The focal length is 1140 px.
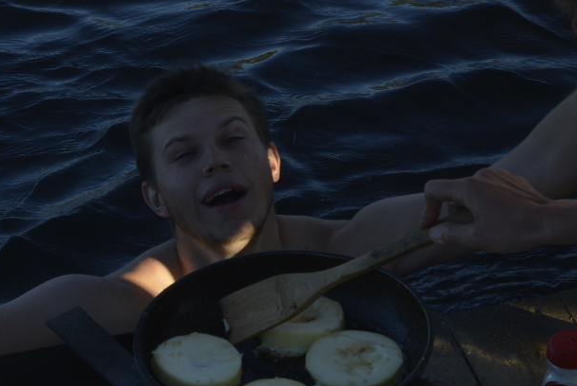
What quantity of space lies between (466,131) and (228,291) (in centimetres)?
279

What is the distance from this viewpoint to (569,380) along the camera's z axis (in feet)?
8.54

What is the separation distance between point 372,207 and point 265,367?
3.18ft

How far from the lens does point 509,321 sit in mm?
3136

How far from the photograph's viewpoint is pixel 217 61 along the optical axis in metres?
5.77

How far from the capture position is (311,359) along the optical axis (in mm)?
2387

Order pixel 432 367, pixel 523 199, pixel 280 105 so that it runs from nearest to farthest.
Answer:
pixel 523 199, pixel 432 367, pixel 280 105

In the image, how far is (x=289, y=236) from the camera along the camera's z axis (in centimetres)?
341

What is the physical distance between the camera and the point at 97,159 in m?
5.35

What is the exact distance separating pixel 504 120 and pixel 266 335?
304cm

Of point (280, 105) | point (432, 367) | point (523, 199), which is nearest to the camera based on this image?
point (523, 199)

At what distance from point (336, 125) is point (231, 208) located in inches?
91.0

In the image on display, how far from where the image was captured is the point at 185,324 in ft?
8.73

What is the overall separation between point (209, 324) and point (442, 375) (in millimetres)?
666

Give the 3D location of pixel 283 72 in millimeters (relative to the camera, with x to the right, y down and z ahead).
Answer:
(-22, -599, 5682)

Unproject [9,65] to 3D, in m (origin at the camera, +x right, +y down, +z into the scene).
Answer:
(-1.40, -0.65, 5.99)

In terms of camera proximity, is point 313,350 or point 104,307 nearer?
point 313,350

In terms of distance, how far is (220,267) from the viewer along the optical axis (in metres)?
2.64

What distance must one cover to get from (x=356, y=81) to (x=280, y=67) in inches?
15.3

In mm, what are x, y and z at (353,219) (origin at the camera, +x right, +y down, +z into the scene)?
(195, 81, 3408)

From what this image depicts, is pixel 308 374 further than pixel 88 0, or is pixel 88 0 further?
pixel 88 0

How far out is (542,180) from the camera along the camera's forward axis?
329 centimetres

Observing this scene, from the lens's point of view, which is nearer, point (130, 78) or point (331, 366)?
point (331, 366)
